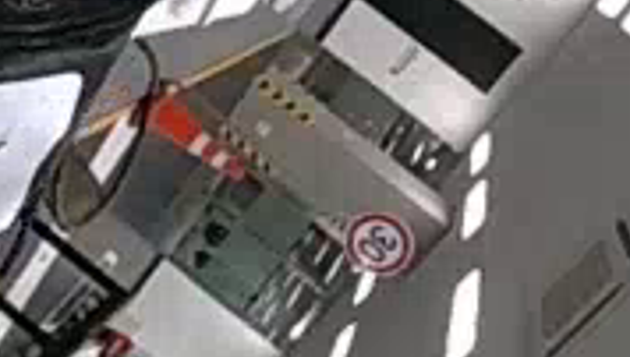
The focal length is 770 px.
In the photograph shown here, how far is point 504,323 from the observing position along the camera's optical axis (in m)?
4.997

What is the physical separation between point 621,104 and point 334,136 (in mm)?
3049

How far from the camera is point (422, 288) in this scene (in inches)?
287.84

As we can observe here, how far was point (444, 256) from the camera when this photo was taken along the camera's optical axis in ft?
24.230

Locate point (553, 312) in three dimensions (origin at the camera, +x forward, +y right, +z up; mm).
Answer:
(4388, 1306, -734)

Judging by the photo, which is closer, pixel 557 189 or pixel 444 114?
pixel 557 189

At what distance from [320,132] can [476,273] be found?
2592 millimetres

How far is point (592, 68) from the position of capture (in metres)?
7.422

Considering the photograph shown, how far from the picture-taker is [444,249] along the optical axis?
7.604 metres

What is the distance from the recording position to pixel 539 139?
7.300 meters

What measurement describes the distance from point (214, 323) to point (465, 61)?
4.521 m

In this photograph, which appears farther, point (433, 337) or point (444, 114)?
point (444, 114)

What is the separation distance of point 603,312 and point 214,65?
149.82 inches

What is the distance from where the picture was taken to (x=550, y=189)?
5.992 metres

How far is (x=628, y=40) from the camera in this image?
22.869 ft

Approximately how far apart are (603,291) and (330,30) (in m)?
6.540

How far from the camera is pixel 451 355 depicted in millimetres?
5361

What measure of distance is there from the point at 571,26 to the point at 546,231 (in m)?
4.689

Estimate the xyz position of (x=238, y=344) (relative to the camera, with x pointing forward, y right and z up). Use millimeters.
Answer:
(9519, -952, -2027)

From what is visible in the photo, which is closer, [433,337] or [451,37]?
[433,337]

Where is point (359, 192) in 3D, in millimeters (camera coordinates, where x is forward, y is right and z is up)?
(8211, 451, -136)
